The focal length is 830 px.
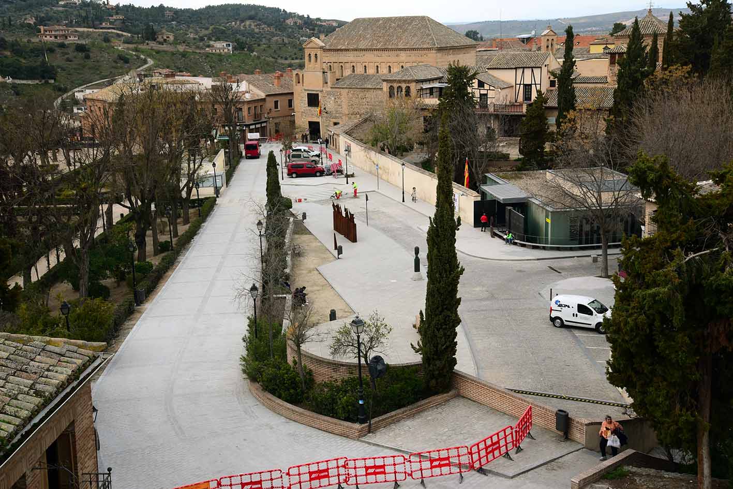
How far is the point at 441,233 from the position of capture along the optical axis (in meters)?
20.9

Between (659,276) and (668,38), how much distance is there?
109 feet

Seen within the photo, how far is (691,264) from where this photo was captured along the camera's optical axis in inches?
607

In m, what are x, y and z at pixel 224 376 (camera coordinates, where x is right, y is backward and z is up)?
(-4.09, -23.97, -3.82)

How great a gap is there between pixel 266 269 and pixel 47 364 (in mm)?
13034

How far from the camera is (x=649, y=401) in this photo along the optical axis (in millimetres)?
16312

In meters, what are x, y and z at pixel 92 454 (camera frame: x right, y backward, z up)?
(-5.17, -15.70, -3.97)

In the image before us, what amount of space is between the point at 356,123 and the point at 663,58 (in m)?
31.7

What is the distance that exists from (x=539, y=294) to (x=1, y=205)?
21.2m

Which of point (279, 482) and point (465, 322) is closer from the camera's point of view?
point (279, 482)

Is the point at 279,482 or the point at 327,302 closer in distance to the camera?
the point at 279,482

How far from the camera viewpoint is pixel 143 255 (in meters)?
37.5

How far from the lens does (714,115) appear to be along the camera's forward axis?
3466cm

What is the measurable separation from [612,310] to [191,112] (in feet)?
135

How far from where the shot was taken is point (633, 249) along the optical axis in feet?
56.3

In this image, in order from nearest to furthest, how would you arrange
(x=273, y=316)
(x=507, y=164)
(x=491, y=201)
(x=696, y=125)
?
(x=273, y=316) < (x=696, y=125) < (x=491, y=201) < (x=507, y=164)

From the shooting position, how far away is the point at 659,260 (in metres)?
16.2

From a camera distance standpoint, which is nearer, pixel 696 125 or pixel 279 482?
pixel 279 482

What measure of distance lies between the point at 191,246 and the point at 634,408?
28112mm

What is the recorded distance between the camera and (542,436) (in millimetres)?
19016

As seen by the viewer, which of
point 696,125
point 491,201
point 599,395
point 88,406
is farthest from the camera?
point 491,201

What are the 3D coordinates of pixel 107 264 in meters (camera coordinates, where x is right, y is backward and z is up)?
(-10.86, -34.81, -0.82)

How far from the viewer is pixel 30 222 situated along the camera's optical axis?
32.2 metres
